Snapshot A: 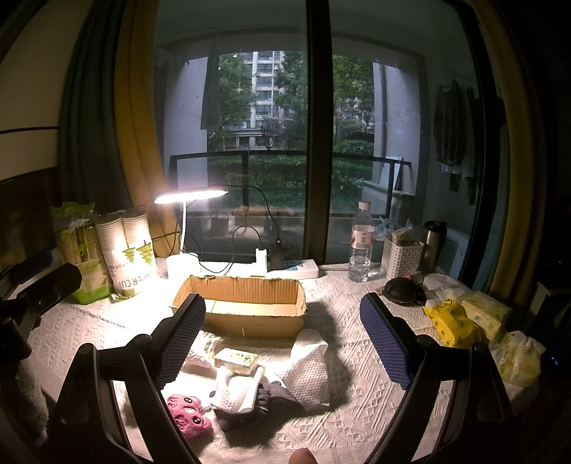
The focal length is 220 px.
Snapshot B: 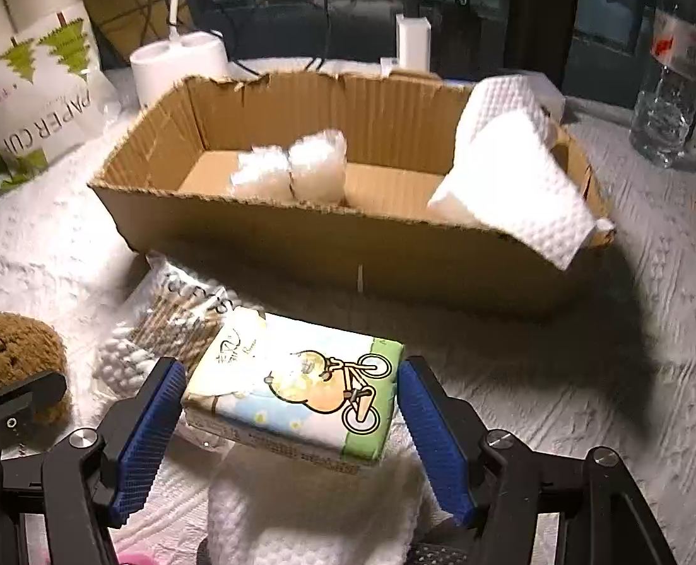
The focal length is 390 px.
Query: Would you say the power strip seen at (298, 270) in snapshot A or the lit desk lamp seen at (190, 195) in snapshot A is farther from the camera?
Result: The power strip
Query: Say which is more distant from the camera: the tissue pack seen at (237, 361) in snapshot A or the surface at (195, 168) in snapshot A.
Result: The surface at (195, 168) in snapshot A
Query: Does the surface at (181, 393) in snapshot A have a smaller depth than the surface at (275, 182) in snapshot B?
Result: No
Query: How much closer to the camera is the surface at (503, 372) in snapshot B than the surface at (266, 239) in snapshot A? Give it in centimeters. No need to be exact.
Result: 59 centimetres
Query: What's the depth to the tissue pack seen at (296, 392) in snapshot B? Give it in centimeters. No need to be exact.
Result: Approximately 11 centimetres
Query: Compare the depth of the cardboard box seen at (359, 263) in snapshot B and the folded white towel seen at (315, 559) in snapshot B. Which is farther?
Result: The cardboard box
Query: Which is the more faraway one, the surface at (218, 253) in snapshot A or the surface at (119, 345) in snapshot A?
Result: The surface at (218, 253) in snapshot A
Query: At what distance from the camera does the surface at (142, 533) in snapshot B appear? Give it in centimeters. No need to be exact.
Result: Approximately 13 centimetres
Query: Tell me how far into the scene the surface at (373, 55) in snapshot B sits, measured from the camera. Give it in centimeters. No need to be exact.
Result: Approximately 40 centimetres
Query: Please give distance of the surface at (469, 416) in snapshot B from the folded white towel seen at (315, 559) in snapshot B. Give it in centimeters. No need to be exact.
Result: Approximately 7 centimetres
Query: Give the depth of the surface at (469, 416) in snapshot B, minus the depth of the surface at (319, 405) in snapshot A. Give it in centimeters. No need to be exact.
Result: -15 centimetres
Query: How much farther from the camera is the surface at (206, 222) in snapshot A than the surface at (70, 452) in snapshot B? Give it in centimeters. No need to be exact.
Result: 66 centimetres
